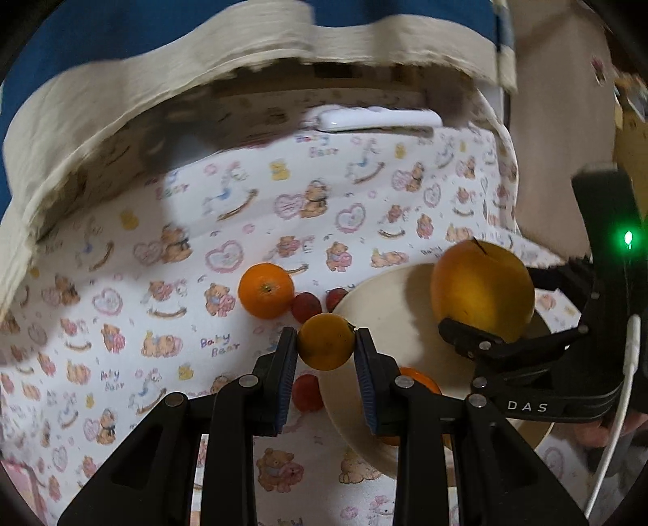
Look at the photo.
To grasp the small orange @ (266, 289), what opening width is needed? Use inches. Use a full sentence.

The physical width of the small orange @ (266, 289) comes out to 1.9 in.

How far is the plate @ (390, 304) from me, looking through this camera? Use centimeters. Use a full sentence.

Relative to the camera, the plate @ (390, 304) sits at a depth of 20.9 cm.

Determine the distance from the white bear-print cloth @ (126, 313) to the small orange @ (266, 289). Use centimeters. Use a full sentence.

The small orange @ (266, 289) lies at a distance from the white bear-print cloth @ (126, 313) of about 14.9 cm.

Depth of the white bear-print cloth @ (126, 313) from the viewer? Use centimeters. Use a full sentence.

Relative to the camera, the white bear-print cloth @ (126, 313) sits at a depth of 18.7 cm.

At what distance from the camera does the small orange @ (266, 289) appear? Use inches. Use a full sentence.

The camera sees the small orange @ (266, 289) at a depth of 8.0 in.

